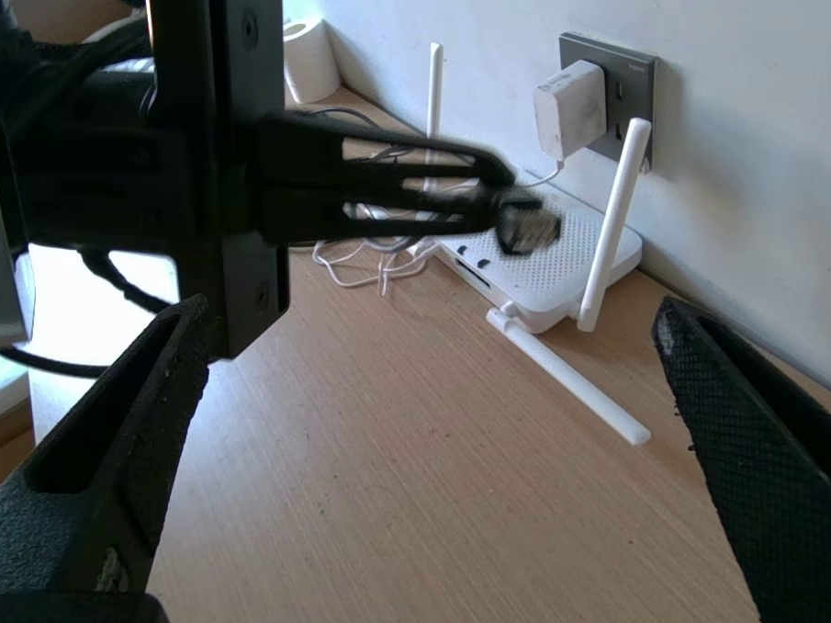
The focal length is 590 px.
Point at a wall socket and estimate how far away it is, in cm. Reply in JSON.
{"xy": [627, 97], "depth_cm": 41.5}
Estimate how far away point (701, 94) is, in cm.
36.1
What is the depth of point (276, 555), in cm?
42.9
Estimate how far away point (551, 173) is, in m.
0.546
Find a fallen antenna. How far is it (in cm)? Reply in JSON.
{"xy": [568, 377], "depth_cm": 43.6}
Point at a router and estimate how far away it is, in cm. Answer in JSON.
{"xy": [551, 266], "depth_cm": 49.6}
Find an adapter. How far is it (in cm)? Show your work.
Location: (568, 108)
Edges: (568, 66), (571, 155)
Apparent span = √((571 − 568)² + (155 − 66)²) = 89 px
Physical span ≈ 6.2 cm
Depth = focal length × physical span ÷ apparent span = 590 × 6.2 ÷ 89 = 41.1 cm
